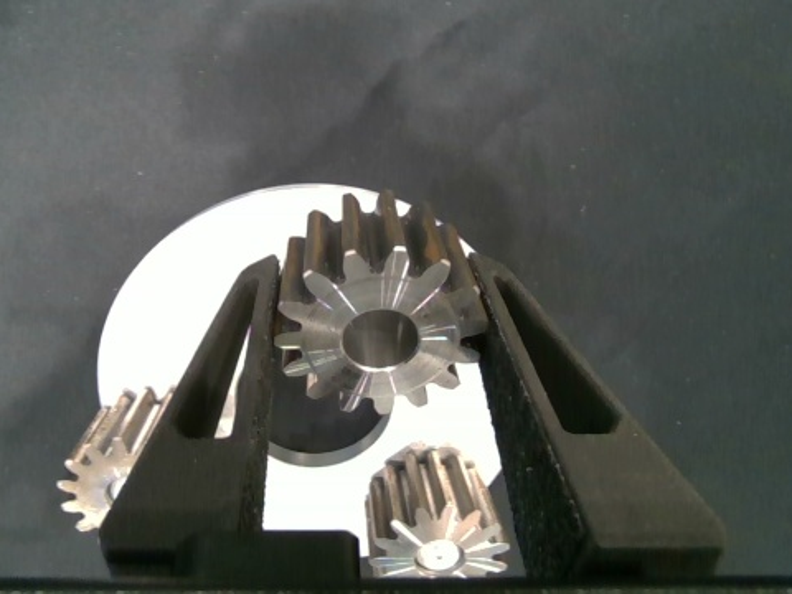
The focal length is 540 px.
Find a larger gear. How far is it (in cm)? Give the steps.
Position in the image: (377, 281)
Opposite edges: (280, 292), (484, 312)
Size in pixels = sqrt((484 - 280)^2 + (312 - 292)^2) = 205 px
True size: about 3.8 cm
Depth = focal length * true size / size in pixels = 540 * 3.8 / 205 = 10.0 cm
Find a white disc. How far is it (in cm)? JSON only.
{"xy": [175, 287], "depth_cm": 15.9}
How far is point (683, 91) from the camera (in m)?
0.142
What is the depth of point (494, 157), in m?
0.149
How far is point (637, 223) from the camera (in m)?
0.155
